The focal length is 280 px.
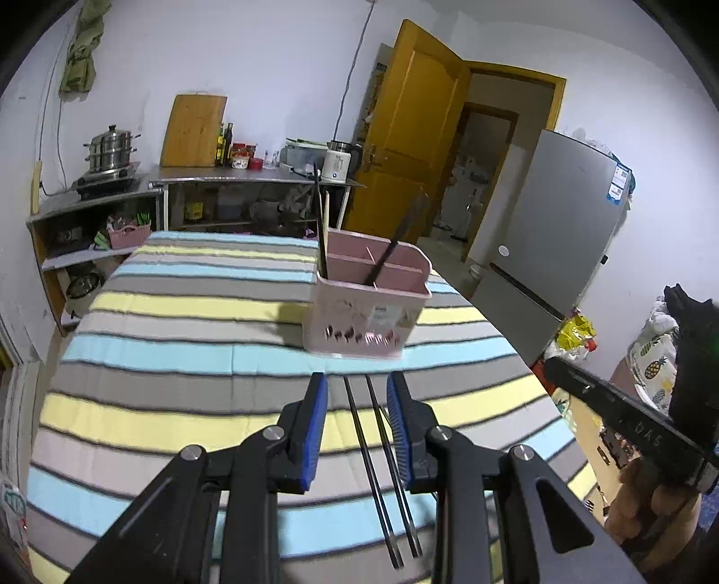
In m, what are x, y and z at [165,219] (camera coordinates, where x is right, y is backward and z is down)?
(-0.860, -0.991, -0.402)

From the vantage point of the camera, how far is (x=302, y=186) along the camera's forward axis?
155.8 cm

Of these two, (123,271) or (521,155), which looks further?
(521,155)

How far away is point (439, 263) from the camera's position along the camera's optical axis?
2875 mm

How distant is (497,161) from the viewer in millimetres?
3084

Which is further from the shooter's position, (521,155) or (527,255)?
(521,155)

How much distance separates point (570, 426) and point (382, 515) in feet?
2.867

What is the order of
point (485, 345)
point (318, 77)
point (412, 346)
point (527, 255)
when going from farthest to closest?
point (318, 77), point (527, 255), point (485, 345), point (412, 346)

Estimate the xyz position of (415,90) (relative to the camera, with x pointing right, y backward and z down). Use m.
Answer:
(0.397, -1.374, -1.434)

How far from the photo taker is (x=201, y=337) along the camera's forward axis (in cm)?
32.1

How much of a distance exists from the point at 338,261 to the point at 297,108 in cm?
163.7

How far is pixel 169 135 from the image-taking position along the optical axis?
1029 mm

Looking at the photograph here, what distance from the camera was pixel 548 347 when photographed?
3.855 ft

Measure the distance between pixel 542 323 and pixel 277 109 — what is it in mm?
1888

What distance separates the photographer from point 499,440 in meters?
0.304

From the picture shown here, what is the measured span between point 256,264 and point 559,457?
0.626 m

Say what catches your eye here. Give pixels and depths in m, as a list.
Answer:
- grey fridge [548,233]: 0.993 m
- pink utensil holder [366,309]: 0.335 m
- metal counter [251,177]: 1.142 m
- striped tablecloth [179,350]: 0.293 m
- open yellow door [418,135]: 1.634 m

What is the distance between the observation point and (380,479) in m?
0.237
